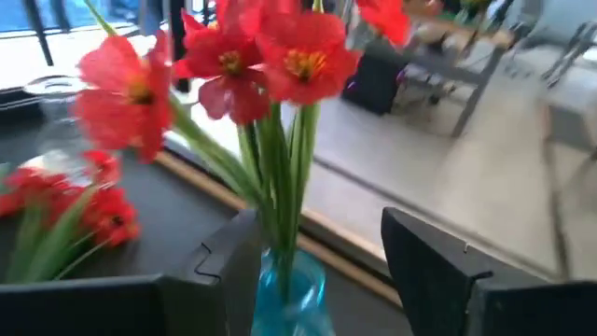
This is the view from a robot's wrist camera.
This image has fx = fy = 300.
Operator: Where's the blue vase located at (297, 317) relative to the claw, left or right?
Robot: left
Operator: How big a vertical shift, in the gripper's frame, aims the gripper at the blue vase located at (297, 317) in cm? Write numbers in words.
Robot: down: ten centimetres
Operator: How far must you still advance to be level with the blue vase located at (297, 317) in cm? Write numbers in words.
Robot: five centimetres
